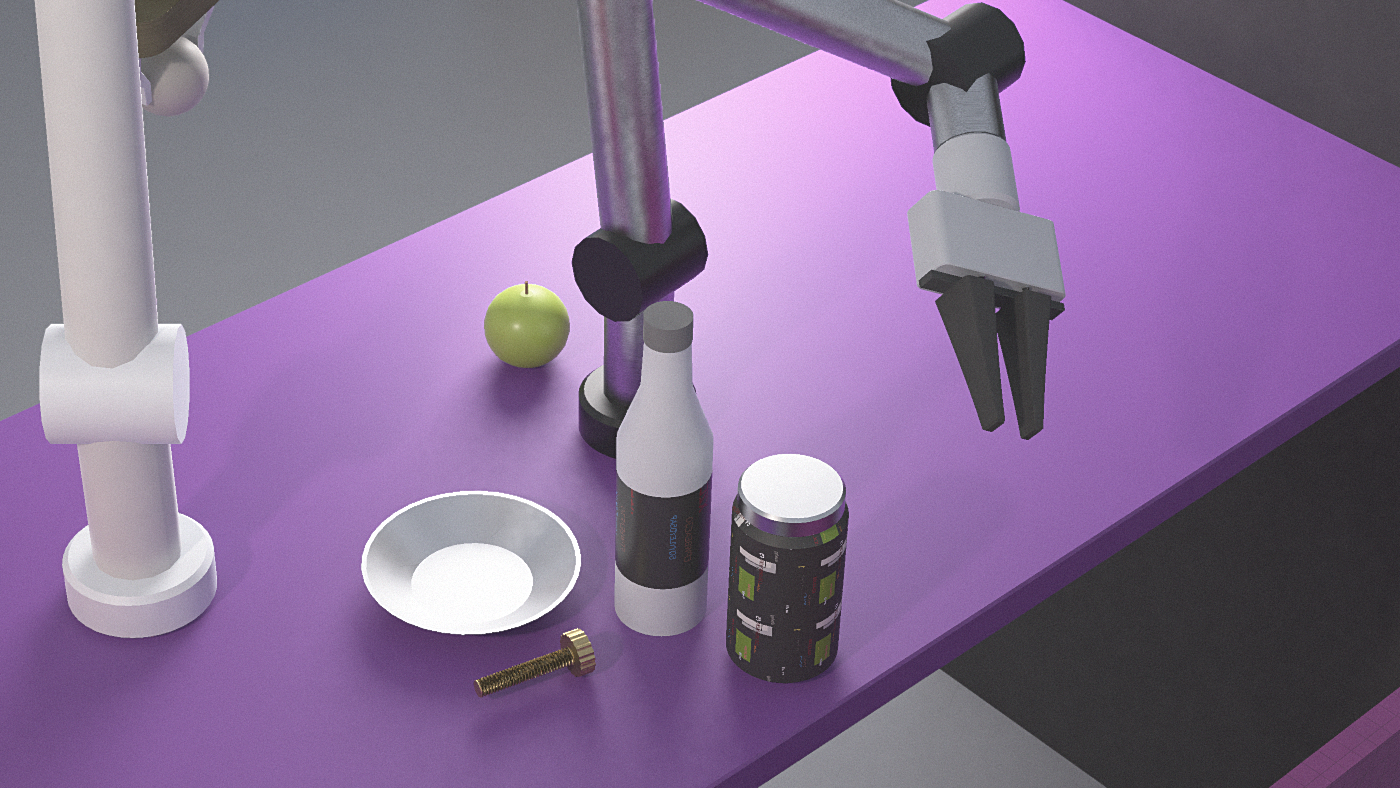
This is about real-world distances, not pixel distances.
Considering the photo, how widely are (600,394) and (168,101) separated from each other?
1.169 ft

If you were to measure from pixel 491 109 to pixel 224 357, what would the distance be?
1.964 metres

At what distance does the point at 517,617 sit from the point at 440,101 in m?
2.258

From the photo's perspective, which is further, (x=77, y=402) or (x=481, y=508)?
(x=481, y=508)

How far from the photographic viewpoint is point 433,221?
3.623 meters

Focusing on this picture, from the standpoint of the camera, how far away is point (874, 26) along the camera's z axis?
171.9 centimetres

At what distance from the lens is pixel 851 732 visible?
2.862m

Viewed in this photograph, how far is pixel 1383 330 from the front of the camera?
6.574 ft

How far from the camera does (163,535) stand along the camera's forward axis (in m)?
1.678

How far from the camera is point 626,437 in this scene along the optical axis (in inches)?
64.39

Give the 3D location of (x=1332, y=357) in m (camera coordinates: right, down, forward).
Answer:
(0.468, -0.027, 1.974)

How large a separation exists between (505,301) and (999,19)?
1.339 ft

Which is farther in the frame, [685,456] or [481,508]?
[481,508]

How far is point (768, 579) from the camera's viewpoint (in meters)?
1.622

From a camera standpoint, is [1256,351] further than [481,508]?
Yes

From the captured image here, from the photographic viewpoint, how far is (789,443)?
1.873m

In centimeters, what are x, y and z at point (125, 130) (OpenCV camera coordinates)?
(-33.1, -15.2, 153.8)
